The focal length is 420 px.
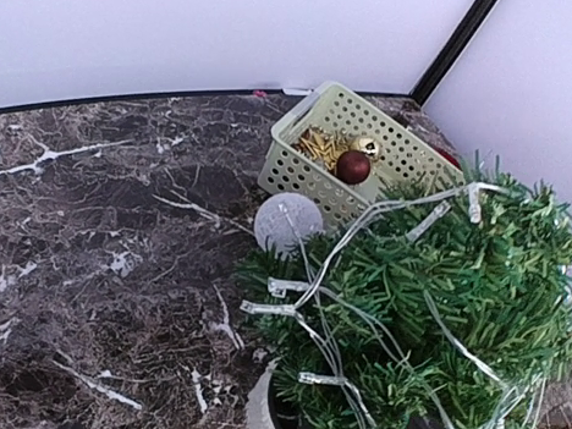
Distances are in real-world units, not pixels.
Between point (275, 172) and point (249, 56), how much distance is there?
0.241 m

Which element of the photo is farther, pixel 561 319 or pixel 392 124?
pixel 392 124

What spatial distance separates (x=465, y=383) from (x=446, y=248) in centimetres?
6.5

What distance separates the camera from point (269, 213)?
0.294 m

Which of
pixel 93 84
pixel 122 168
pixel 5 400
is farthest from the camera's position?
pixel 93 84

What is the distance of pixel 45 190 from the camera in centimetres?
39.1

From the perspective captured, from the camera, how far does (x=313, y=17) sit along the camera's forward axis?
2.025 feet

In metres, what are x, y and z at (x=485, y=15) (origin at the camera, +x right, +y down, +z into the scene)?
(0.440, -0.425, 0.770)

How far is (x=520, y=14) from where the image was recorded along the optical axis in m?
0.712

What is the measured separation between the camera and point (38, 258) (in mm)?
345

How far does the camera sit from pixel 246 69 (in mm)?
641

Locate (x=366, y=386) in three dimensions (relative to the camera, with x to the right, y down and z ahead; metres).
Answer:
(0.039, 0.079, 0.182)

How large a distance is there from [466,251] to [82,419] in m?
0.301

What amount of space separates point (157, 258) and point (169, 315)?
0.063 m

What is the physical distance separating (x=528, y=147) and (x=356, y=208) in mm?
532

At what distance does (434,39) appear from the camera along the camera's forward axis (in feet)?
2.664

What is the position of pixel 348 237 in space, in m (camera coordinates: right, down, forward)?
(0.030, 0.011, 0.202)

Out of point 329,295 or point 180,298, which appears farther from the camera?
point 180,298

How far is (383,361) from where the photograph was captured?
18.8 cm

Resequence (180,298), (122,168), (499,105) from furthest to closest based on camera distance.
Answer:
1. (499,105)
2. (122,168)
3. (180,298)

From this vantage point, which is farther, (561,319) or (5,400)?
(5,400)

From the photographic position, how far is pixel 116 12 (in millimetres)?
447

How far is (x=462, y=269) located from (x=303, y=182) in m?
0.324
